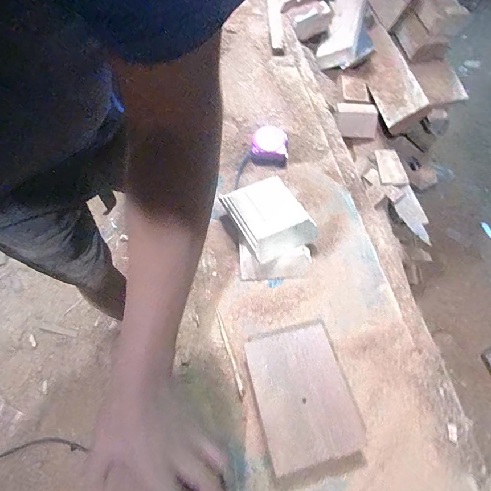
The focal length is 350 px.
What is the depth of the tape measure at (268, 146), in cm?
67.9
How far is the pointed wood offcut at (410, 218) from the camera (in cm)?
87.2
